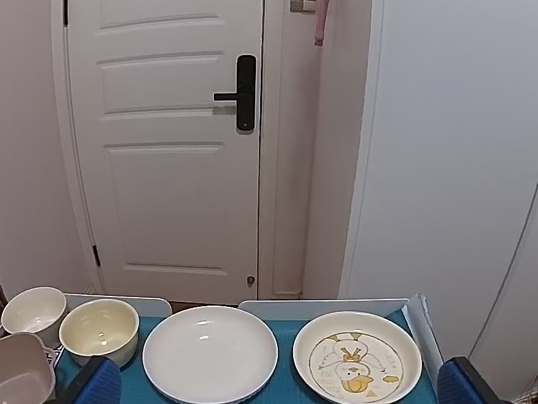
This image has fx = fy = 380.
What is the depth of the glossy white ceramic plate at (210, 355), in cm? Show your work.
Actual size ≈ 17.2 cm
Edges: (142, 357), (277, 357)
Size in the image = 277 - 142 = 135 px
Distance from the camera = focal length · actual size / size in the image = 380 · 17.2 / 135 = 48.4 cm
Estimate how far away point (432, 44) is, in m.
0.438
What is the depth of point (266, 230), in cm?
149.6
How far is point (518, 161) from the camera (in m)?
0.528
